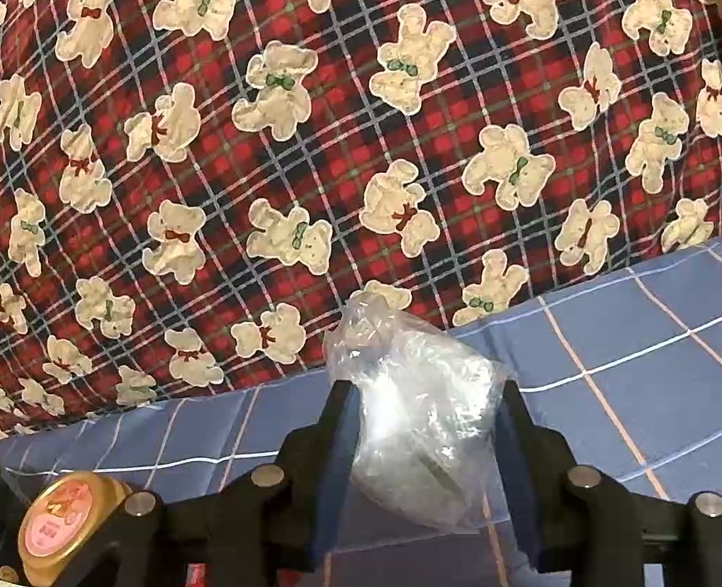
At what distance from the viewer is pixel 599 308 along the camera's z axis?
0.32 meters

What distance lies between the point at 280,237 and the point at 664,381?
1.002 feet

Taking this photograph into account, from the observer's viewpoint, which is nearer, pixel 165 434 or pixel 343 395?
pixel 343 395

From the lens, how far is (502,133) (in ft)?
1.02

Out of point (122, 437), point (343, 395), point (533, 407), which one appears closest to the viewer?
point (343, 395)

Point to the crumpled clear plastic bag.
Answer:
(416,417)

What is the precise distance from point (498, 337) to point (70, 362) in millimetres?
440

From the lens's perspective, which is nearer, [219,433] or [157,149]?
[157,149]

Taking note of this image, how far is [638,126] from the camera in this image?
11.66 inches

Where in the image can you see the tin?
[69,522]

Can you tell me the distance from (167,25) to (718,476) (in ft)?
1.52

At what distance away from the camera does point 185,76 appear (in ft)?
0.94

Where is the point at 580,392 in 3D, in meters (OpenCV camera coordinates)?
(0.141, 0.066, 0.252)

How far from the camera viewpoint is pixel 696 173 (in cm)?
30.7

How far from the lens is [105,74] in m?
0.28

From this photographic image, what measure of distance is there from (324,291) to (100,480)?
242mm

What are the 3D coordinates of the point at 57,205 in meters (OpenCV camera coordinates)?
(-0.280, -0.075, 0.320)

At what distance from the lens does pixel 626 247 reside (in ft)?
1.13

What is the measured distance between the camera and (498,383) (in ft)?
0.40
